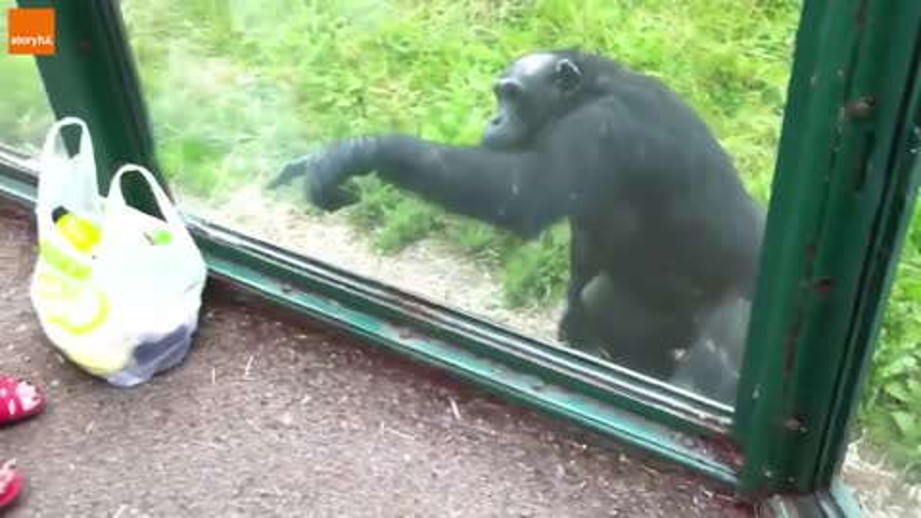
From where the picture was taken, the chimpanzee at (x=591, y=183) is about 3.498 meters away.
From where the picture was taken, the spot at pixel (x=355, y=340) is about 3.968 meters away.
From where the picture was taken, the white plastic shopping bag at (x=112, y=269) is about 3.789 meters away.
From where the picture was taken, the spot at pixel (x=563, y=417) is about 3.732 meters away.
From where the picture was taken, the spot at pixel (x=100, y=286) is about 3.795 meters away.
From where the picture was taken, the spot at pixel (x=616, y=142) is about 3.439 meters away.
